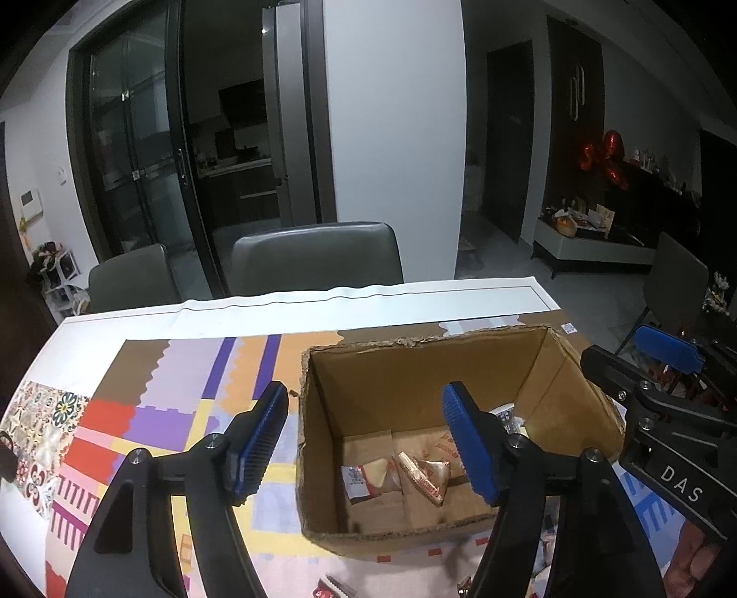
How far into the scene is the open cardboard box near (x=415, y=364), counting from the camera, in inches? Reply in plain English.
9.4 inches from the camera.

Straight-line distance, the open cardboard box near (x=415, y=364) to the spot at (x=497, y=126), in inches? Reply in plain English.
My estimate is 131.7 inches.

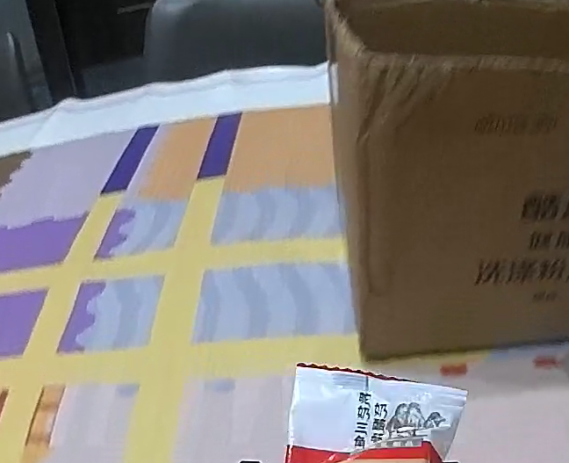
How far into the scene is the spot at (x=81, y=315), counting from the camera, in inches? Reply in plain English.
12.7 inches from the camera.

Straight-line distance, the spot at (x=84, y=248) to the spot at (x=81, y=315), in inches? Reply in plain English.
My estimate is 3.0 inches.

